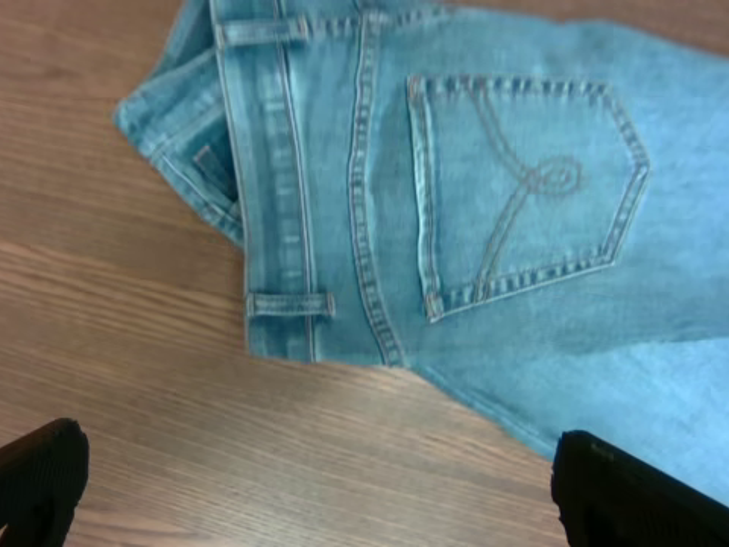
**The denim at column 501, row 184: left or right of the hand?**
right

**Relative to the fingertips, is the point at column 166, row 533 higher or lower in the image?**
Lower

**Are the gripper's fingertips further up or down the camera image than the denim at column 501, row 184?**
Down

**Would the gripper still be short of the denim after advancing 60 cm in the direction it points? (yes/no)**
No

